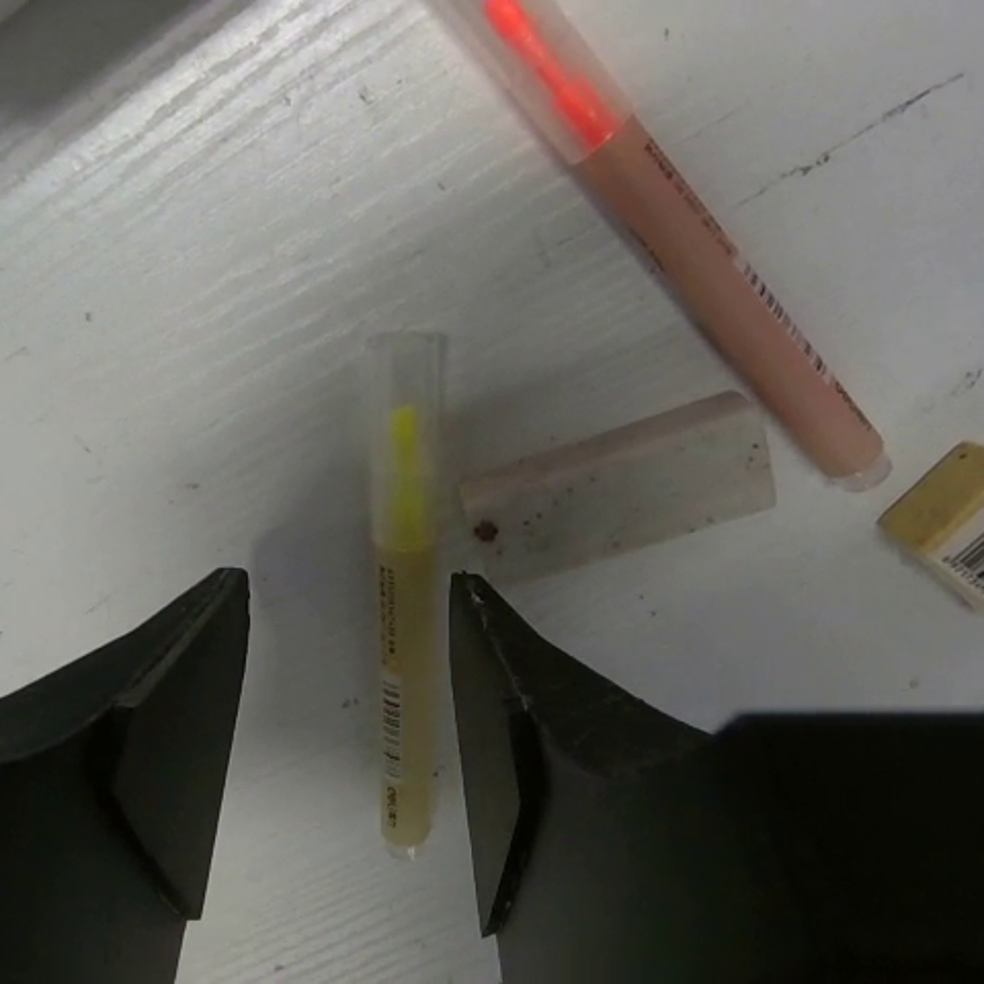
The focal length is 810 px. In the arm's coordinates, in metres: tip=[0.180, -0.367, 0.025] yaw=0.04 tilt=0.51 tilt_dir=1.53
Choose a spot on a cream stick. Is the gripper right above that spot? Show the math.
Cream stick: pixel (396, 677)
Spot straight below the gripper: (344, 560)
Gap right in the image ~ 0.010 m
Gap up in the image ~ -0.022 m
Image right, in the arm's axes = (cos(yaw), sin(yaw)) = (cos(0.04), sin(0.04)) = (0.999, 0.040)
Image up, in the arm's axes = (-sin(yaw), cos(yaw)) = (-0.040, 0.999)
Move = gap right * image right + gap up * image up = 0.010 * (0.999, 0.040) + (-0.022) * (-0.040, 0.999) = (0.011, -0.022) m
Goal = tip + move = (0.180, -0.367) + (0.011, -0.022) = (0.191, -0.389) m
Distance to move = sqrt(0.011**2 + (-0.022)**2) = 0.025 m
Lined up (within 0.02 m)? 0.025 >= 0.02, so no
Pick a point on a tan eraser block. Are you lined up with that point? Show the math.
Tan eraser block: pixel (970, 531)
Spot straight below the gripper: (344, 560)
Gap right in the image ~ 0.115 m
Gap up in the image ~ 0.011 m
Image right, in the arm's axes = (cos(yaw), sin(yaw)) = (cos(0.04), sin(0.04)) = (0.999, 0.040)
Image up, in the arm's axes = (-sin(yaw), cos(yaw)) = (-0.040, 0.999)
Move = gap right * image right + gap up * image up = 0.115 * (0.999, 0.040) + 0.011 * (-0.040, 0.999) = (0.114, 0.016) m
Goal = tip + move = (0.180, -0.367) + (0.114, 0.016) = (0.294, -0.351) m
Distance to move = sqrt(0.114**2 + 0.016**2) = 0.115 m
Lined up (within 0.02 m)? 0.115 >= 0.02, so no
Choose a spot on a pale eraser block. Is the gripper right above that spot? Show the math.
Pale eraser block: pixel (620, 480)
Spot straight below the gripper: (344, 560)
Gap right in the image ~ 0.050 m
Gap up in the image ~ 0.021 m
Image right, in the arm's axes = (cos(yaw), sin(yaw)) = (cos(0.04), sin(0.04)) = (0.999, 0.040)
Image up, in the arm's axes = (-sin(yaw), cos(yaw)) = (-0.040, 0.999)
Move = gap right * image right + gap up * image up = 0.050 * (0.999, 0.040) + 0.021 * (-0.040, 0.999) = (0.049, 0.023) m
Goal = tip + move = (0.180, -0.367) + (0.049, 0.023) = (0.229, -0.344) m
Distance to move = sqrt(0.049**2 + 0.023**2) = 0.054 m
Lined up (within 0.02 m)? 0.054 >= 0.02, so no
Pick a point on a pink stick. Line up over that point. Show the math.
Pink stick: pixel (695, 226)
Spot straight below the gripper: (344, 560)
Gap right in the image ~ 0.058 m
Gap up in the image ~ 0.064 m
Image right, in the arm's axes = (cos(yaw), sin(yaw)) = (cos(0.04), sin(0.04)) = (0.999, 0.040)
Image up, in the arm's axes = (-sin(yaw), cos(yaw)) = (-0.040, 0.999)
Move = gap right * image right + gap up * image up = 0.058 * (0.999, 0.040) + 0.064 * (-0.040, 0.999) = (0.055, 0.066) m
Goal = tip + move = (0.180, -0.367) + (0.055, 0.066) = (0.235, -0.301) m
Distance to move = sqrt(0.055**2 + 0.066**2) = 0.086 m
Lined up before moving (within 0.02 m)? 0.086 >= 0.02, so no
